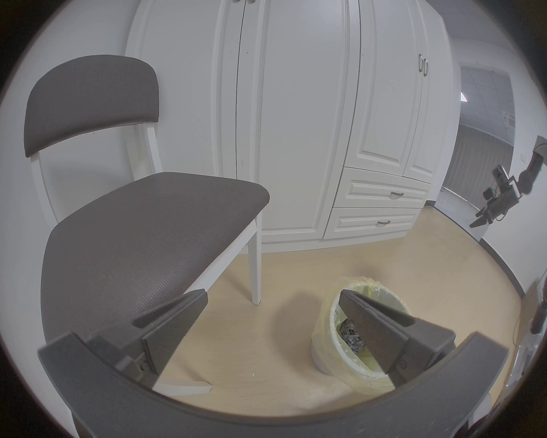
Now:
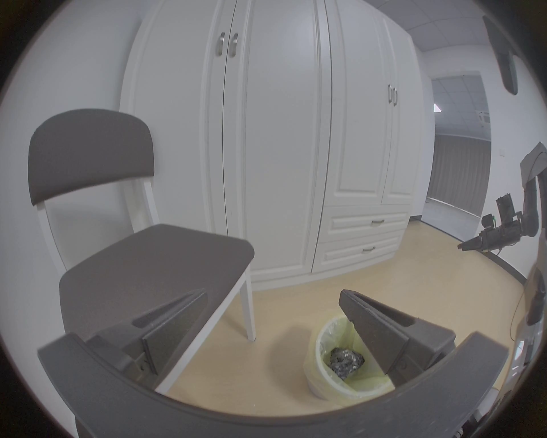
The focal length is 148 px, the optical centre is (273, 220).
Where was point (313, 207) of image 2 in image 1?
[333, 165]
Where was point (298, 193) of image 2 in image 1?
[318, 147]
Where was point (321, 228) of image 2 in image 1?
[339, 191]
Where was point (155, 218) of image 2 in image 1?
[158, 167]
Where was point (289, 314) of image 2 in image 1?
[296, 280]
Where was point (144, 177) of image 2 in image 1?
[148, 123]
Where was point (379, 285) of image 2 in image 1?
[389, 262]
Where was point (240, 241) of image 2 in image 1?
[251, 184]
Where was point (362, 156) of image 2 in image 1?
[389, 118]
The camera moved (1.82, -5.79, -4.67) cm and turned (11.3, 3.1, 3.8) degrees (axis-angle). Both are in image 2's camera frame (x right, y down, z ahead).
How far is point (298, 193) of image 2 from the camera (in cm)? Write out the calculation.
In image 1: (318, 147)
Lens distortion: too large to triangulate
Depth ≈ 56.9 cm
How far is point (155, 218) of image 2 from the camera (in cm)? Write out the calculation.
In image 1: (158, 167)
Lens distortion: too large to triangulate
Depth ≈ 41.9 cm
